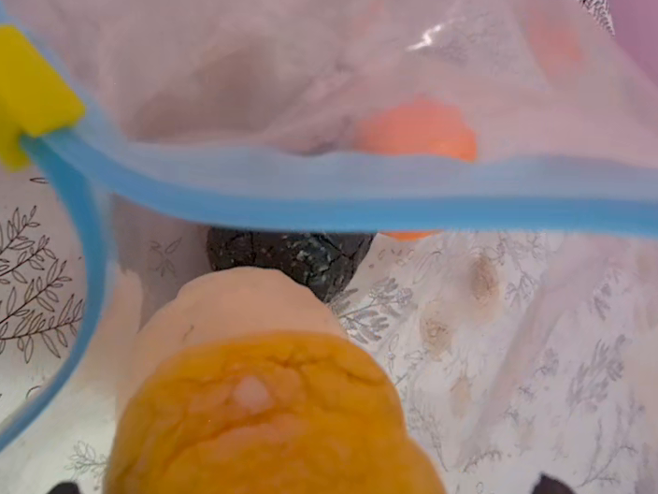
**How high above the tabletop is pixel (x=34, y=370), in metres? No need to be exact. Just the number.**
0.00

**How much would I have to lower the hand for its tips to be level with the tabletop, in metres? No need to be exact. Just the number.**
0.14

